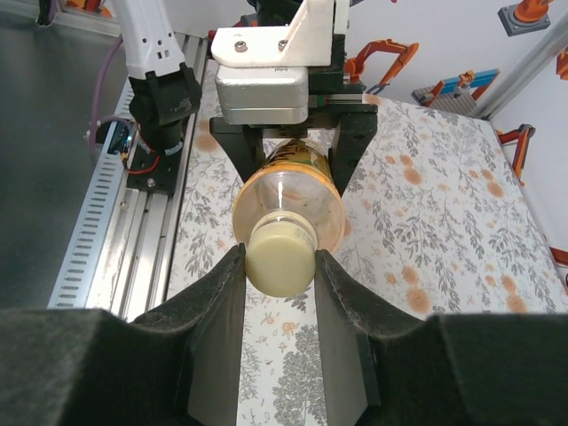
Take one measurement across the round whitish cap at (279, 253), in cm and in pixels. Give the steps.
Physical span ≈ 3.2 cm
Endpoints: (277, 296), (282, 220)
Apparent span = sqrt((282 - 277)^2 + (296 - 220)^2) = 76 px
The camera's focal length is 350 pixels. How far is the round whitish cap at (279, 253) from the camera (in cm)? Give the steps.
Distance from the camera = focal length * physical span / apparent span = 350 * 3.2 / 76 = 14.7 cm
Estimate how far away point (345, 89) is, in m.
0.216
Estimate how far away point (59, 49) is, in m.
0.634
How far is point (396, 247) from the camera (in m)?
0.596
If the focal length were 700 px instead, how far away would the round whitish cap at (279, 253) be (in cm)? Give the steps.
Distance from the camera = focal length * physical span / apparent span = 700 * 3.2 / 76 = 29.5 cm
